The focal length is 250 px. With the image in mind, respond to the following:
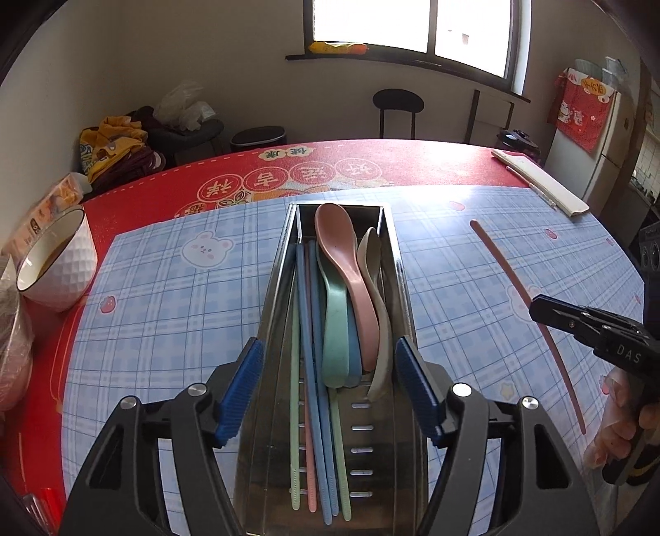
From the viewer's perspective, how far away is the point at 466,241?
0.263m

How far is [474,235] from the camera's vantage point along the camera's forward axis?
0.272m

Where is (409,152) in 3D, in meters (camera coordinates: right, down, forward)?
(0.157, -0.236, 0.434)

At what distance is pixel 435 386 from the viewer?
0.075m

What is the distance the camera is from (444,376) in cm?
8.1

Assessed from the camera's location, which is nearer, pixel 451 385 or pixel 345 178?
pixel 451 385

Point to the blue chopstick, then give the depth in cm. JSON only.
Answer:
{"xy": [309, 371], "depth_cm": 16.2}

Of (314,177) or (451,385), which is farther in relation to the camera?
(314,177)

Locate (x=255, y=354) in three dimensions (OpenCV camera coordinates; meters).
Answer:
(-0.031, 0.034, 0.101)

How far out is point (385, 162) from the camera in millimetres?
395

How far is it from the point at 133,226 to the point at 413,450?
1.376 ft

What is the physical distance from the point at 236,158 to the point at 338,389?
43.0cm

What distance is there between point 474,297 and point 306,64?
3.701ft

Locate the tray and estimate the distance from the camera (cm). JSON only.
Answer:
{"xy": [285, 264], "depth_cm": 18.9}

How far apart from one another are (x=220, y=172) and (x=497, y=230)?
437 millimetres

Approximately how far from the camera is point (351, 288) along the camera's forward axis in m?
0.184

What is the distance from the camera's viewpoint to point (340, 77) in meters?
0.887

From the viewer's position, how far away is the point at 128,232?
28.4cm

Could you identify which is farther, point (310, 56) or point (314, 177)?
point (310, 56)
